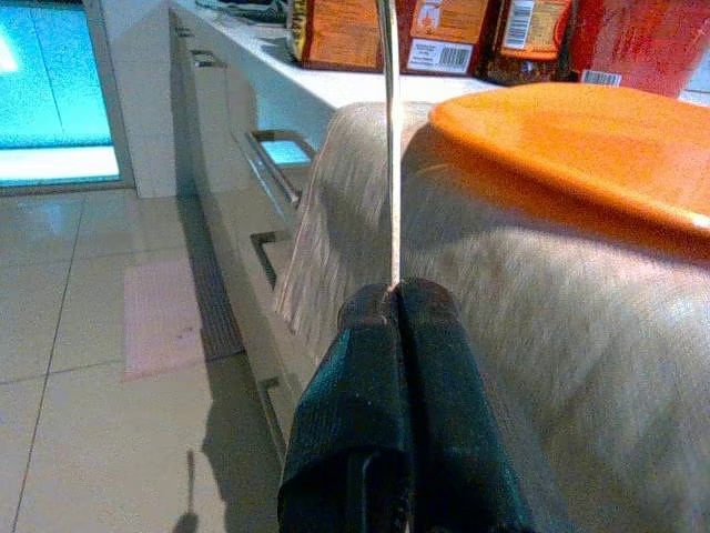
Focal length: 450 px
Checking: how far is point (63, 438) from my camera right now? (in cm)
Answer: 87.0 cm
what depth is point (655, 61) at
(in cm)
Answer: 37.0 cm
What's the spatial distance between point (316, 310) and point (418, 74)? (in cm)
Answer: 26.3 cm
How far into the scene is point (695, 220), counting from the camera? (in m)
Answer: 0.123 m
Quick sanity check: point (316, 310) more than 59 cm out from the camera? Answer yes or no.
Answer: no
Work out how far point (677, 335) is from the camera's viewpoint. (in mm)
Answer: 103 mm
